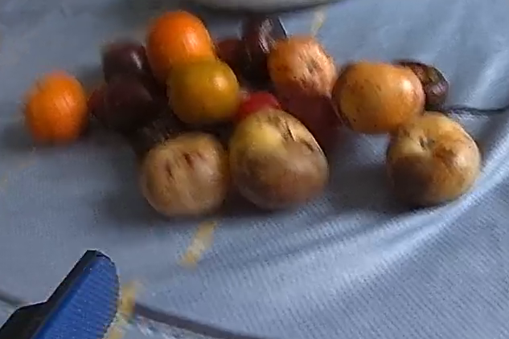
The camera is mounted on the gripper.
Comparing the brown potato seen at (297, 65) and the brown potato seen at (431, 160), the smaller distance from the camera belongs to the brown potato seen at (431, 160).
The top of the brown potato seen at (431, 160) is 2.6 centimeters above the table.
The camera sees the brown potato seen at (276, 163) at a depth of 21.2 centimeters.
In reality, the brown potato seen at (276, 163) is 4.2 centimeters wide.
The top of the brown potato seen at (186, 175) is 3.4 centimeters above the table.
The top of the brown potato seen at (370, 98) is 4.4 centimeters above the table.
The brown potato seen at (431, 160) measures 4.2 centimeters across.
